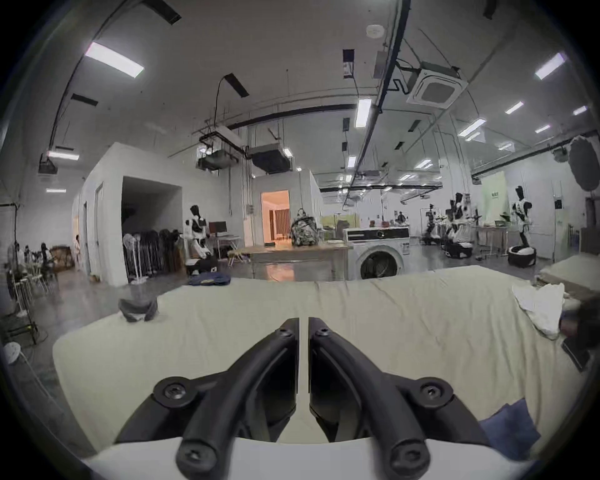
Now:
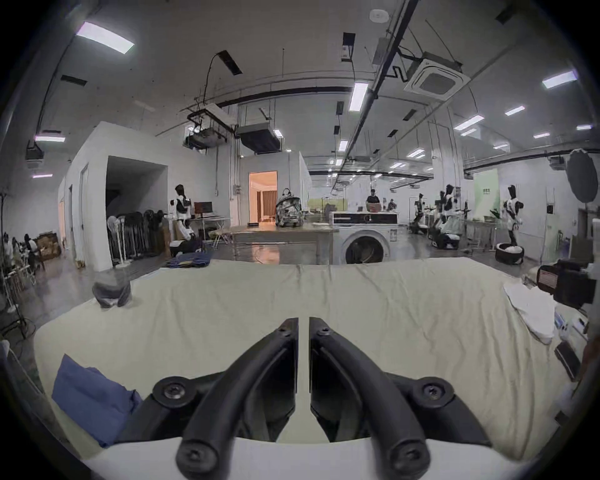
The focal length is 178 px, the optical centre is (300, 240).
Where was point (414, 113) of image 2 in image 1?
[418, 123]
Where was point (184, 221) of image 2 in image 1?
[199, 240]
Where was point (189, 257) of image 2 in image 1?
[208, 275]
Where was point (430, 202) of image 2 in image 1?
[440, 211]
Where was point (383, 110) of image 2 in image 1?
[388, 124]
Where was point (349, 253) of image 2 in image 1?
[364, 269]
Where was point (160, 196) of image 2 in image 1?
[175, 216]
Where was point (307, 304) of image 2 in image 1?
[327, 318]
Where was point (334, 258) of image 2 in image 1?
[349, 274]
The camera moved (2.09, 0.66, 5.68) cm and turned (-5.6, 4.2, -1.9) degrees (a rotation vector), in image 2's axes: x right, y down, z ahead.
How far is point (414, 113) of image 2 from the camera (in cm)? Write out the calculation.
Same point in image 1: (418, 123)
Lens distortion: too large to triangulate
Estimated depth ≈ 534.8 cm
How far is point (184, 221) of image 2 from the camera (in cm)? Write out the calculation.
Same point in image 1: (199, 240)
Lens distortion: too large to triangulate
Estimated depth ≈ 327.9 cm
